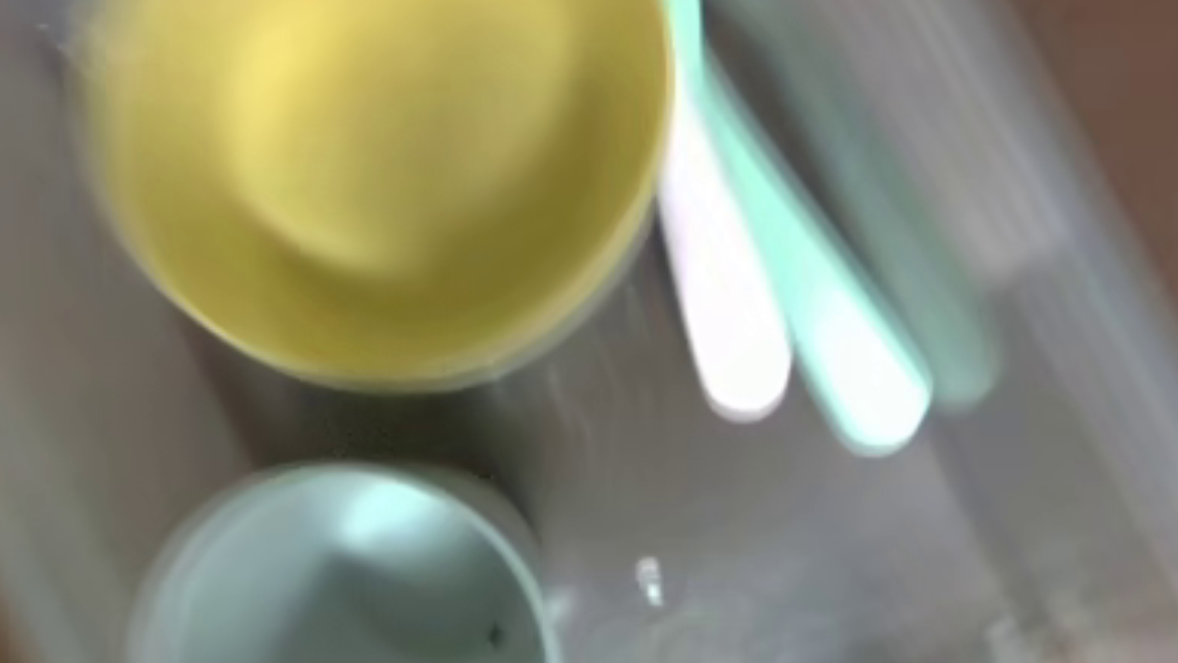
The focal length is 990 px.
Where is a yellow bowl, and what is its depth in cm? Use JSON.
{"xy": [377, 68], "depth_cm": 23.9}
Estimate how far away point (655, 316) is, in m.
0.254
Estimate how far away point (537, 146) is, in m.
0.236
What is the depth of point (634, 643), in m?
0.259
